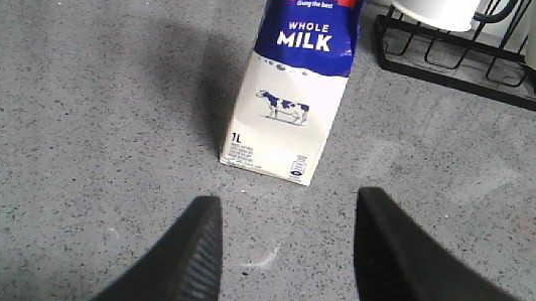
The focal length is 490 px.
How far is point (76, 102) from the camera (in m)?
0.392
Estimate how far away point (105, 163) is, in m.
0.350
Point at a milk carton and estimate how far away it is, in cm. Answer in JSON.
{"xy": [300, 59], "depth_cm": 31.8}
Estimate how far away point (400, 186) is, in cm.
42.0
